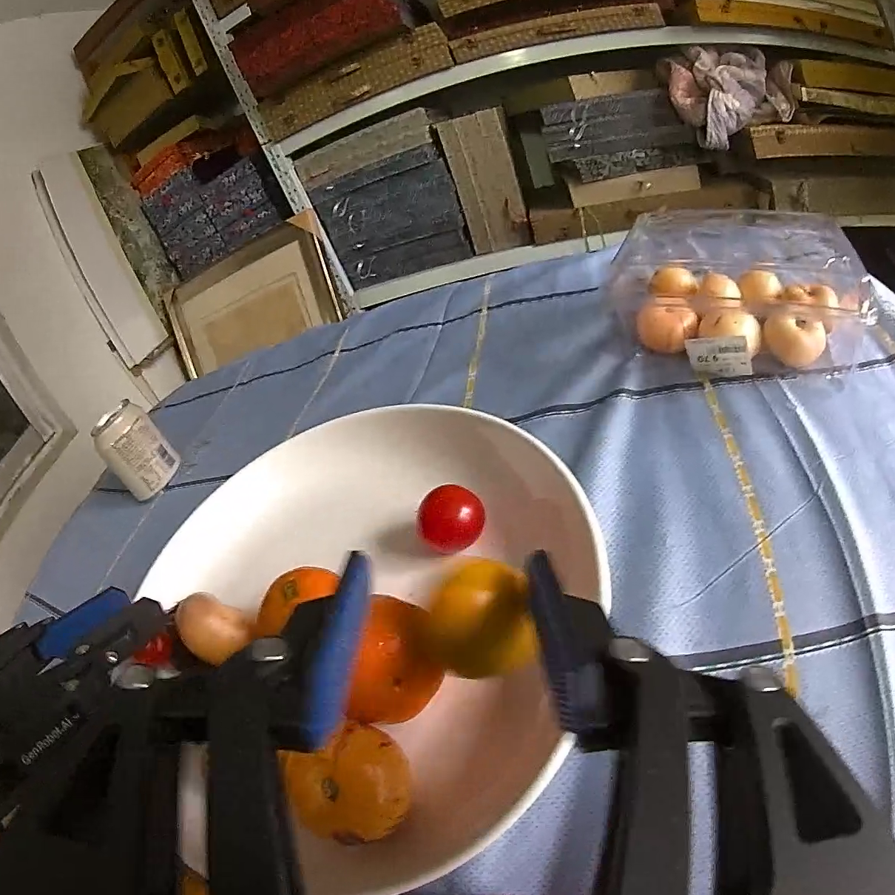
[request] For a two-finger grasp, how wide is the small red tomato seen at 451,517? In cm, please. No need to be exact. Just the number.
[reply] 3
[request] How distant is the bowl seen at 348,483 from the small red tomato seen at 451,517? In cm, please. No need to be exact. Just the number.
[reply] 9
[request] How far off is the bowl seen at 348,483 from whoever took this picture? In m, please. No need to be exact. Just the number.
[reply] 0.27
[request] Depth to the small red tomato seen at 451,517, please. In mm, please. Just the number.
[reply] 196
